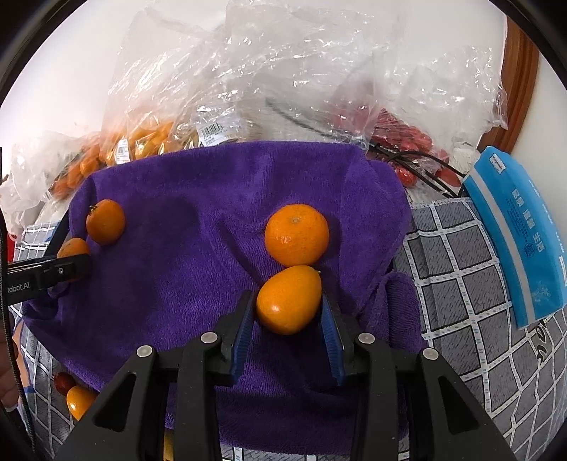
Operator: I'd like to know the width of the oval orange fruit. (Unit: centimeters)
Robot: 3.1
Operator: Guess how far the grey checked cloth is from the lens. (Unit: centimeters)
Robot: 12.4
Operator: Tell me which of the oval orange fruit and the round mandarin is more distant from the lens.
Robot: round mandarin
